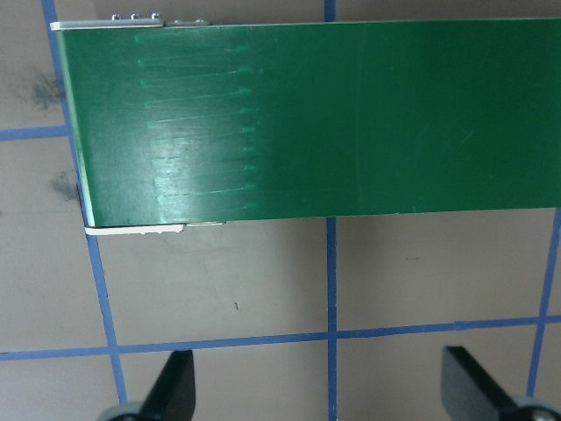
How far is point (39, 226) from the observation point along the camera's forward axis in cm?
40.1

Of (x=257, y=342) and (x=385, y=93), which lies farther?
(x=257, y=342)

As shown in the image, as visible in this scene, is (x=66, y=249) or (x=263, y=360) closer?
(x=66, y=249)

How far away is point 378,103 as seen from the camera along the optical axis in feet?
1.047

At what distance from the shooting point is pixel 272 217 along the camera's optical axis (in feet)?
1.100

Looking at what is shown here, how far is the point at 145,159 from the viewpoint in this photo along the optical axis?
320 millimetres

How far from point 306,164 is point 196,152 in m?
0.088

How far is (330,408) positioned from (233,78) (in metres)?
0.387

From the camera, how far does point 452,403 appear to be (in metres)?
0.134

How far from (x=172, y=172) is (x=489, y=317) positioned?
1.240 ft

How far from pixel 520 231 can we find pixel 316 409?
305mm

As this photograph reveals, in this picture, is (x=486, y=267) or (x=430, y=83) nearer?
(x=430, y=83)

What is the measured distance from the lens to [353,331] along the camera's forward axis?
0.452 meters

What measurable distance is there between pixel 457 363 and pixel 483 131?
0.823 ft

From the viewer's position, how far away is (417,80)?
1.038ft

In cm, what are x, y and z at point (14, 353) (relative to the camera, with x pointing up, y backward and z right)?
(-15.8, -43.9, -29.6)

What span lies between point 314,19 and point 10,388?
19.92 inches

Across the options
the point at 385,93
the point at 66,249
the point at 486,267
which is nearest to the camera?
the point at 385,93

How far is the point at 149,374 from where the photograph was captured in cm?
45.4

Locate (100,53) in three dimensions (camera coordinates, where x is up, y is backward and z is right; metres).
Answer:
(0.113, -0.296, -0.136)

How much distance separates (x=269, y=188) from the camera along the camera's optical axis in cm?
33.0

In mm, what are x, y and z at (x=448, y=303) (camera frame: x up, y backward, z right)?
(-105, -447, 180)

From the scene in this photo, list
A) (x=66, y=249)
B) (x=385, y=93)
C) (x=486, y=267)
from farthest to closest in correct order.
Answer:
(x=486, y=267), (x=66, y=249), (x=385, y=93)
